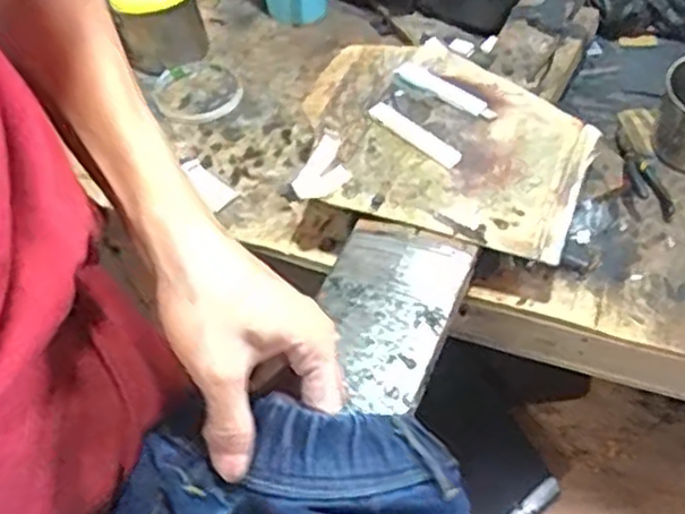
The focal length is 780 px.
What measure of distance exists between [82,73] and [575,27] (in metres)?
0.479

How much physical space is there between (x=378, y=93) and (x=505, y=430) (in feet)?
2.754

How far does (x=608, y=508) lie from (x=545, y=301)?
836mm

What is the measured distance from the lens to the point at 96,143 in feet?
1.386

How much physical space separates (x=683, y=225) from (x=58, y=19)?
491mm

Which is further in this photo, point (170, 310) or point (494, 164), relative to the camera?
point (494, 164)

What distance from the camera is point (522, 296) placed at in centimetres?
60.4

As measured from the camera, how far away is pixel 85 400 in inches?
17.64

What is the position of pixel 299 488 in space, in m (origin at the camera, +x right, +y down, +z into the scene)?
(-0.020, 0.123, 0.418)

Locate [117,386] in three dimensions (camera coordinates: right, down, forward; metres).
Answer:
(-0.127, 0.076, 0.478)

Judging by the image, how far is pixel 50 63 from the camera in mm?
421

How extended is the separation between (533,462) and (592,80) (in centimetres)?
77.7

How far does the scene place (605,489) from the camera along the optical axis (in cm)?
128.9

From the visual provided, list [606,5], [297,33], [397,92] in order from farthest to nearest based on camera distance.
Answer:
[297,33]
[606,5]
[397,92]

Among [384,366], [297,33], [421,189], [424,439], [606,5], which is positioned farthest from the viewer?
[297,33]

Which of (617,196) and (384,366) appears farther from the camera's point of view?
(617,196)

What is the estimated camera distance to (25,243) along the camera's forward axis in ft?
1.254

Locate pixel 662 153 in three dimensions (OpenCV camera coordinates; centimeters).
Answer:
(29.2, -9.5, 67.3)

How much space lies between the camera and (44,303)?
0.394m

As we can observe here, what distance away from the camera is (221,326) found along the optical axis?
0.404m

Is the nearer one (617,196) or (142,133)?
(142,133)

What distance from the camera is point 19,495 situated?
1.336 ft
